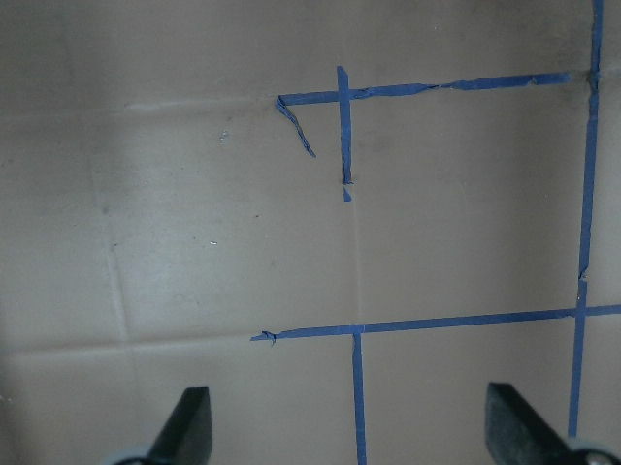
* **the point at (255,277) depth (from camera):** 46.9 centimetres
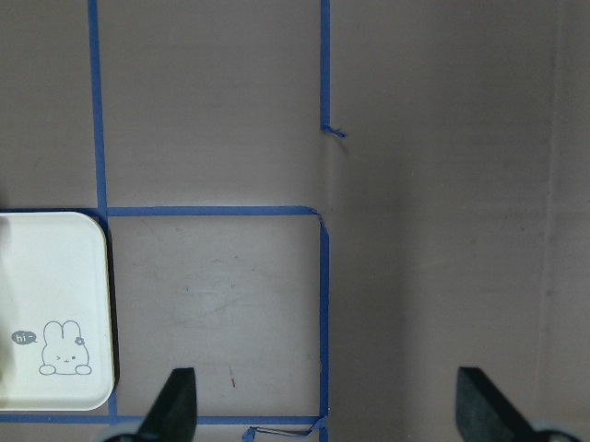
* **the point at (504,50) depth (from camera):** 43.8 centimetres
